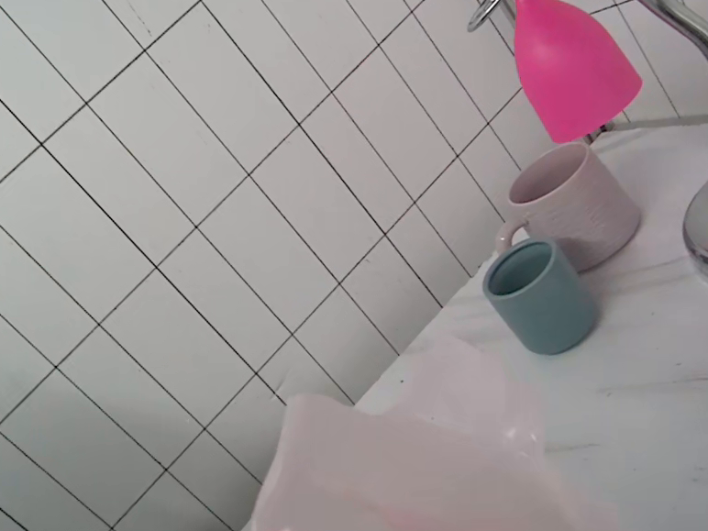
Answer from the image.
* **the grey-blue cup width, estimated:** 71 mm
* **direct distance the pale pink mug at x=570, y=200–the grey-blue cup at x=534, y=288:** 105 mm
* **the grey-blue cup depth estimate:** 515 mm
